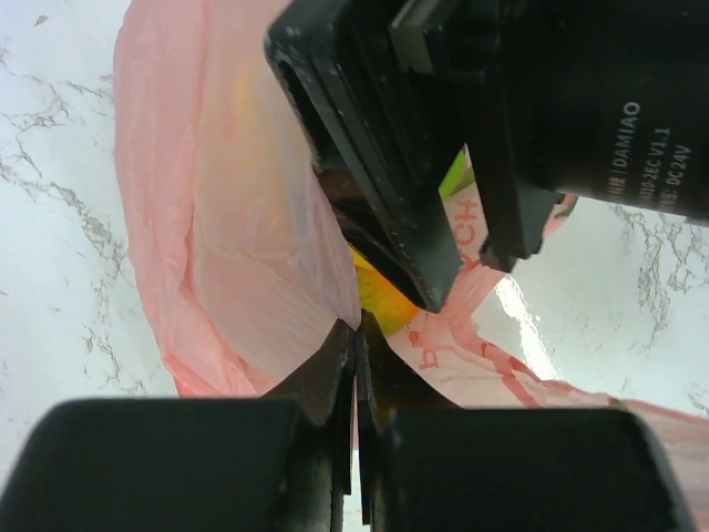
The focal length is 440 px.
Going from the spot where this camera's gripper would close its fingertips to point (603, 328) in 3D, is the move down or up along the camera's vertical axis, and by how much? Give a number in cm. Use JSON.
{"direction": "down", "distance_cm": 2.9}

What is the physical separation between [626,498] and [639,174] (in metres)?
0.076

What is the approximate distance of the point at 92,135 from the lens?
34.7 cm

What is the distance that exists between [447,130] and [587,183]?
0.034 m

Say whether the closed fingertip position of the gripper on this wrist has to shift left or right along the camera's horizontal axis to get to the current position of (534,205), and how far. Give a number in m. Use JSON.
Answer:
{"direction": "right", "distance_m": 0.046}

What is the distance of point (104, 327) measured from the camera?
13.86 inches

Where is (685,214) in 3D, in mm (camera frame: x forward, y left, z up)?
(90, -68, 11)

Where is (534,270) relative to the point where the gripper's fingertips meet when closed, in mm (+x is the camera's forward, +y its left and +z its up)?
(186, -136, 16)

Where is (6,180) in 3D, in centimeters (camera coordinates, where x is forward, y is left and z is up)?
(35.2, 29.0, 7.2)

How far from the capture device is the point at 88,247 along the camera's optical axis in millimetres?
350

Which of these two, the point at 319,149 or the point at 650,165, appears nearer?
the point at 650,165

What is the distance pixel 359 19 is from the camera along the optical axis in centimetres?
6.8

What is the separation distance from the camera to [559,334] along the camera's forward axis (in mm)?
336

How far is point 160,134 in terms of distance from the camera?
0.830ft

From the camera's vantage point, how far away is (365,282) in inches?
11.13

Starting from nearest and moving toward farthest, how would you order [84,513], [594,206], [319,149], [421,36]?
[84,513] → [421,36] → [319,149] → [594,206]

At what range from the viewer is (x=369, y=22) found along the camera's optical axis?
0.228 ft

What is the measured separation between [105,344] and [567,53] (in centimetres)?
38.1

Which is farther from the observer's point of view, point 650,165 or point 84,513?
point 650,165

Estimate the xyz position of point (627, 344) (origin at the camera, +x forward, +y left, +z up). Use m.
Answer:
(0.334, -0.207, -0.059)

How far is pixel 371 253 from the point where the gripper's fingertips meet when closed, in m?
0.026

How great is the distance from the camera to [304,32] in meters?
0.068

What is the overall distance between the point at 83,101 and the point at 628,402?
1.617ft

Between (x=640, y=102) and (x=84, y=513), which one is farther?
(x=640, y=102)

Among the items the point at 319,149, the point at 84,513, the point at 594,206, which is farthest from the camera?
the point at 594,206

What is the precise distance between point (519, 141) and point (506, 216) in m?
0.024

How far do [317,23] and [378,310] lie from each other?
0.227 metres
